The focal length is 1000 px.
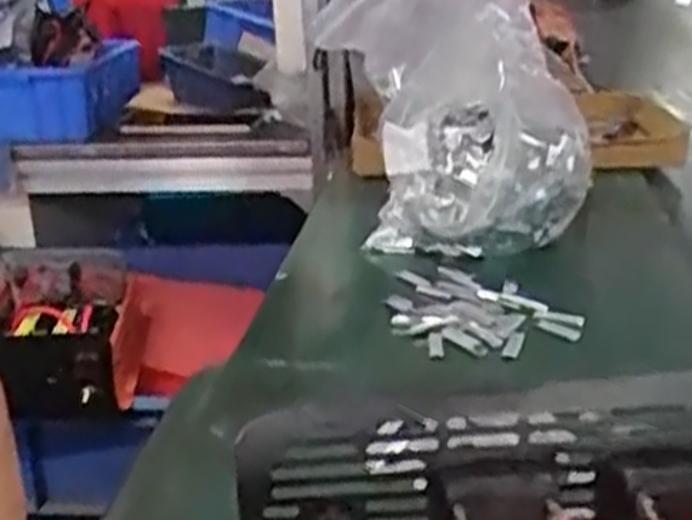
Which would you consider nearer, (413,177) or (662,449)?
(662,449)

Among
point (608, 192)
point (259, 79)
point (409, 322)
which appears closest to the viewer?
point (409, 322)

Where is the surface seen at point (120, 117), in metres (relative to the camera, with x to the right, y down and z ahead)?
(-0.235, -0.148, 1.043)

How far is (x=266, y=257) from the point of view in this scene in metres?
1.095

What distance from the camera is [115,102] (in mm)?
1066

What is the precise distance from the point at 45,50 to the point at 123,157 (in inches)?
5.61

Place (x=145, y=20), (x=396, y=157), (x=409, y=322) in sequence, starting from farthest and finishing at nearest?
1. (x=145, y=20)
2. (x=396, y=157)
3. (x=409, y=322)

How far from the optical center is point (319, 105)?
96.8 cm

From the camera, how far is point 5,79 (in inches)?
38.05

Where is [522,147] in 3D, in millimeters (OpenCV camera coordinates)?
(114, -72, 649)

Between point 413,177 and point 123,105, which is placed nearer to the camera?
point 413,177

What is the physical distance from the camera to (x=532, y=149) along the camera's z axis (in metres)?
0.649

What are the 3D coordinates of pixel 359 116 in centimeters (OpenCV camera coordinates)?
(1.3, -13.4, 93.8)

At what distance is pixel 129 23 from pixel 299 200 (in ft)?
1.069

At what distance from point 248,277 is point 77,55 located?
0.304m

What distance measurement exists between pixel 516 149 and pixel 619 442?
0.349 metres

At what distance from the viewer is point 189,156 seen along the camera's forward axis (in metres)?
1.041

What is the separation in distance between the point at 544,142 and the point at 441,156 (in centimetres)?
6.7

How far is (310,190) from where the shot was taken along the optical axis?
1010 millimetres

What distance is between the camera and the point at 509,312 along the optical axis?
0.586 meters

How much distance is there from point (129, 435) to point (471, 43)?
14.93 inches

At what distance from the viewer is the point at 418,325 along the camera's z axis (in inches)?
23.01
